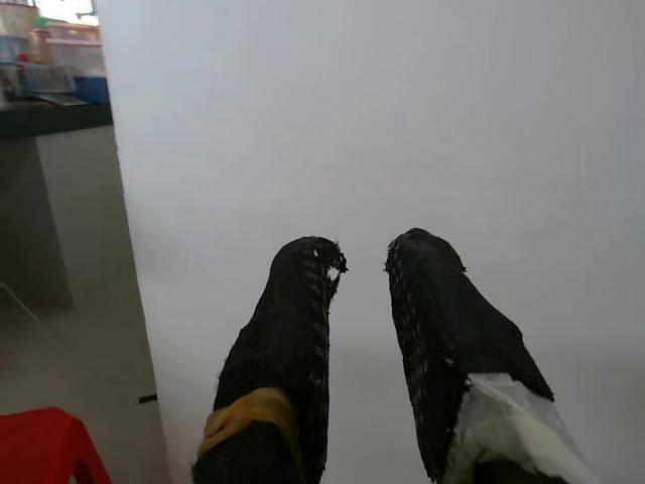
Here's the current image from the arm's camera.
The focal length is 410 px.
Depth estimate for the point at (194, 30), please. Measure in centimetres. Number only.

47.5

Let me know the depth of the point at (542, 442). Measure in centimetres. Number only.

7.1

Find the distance between the point at (603, 141) and the camera. Measure in centimetres. Number only.

45.8

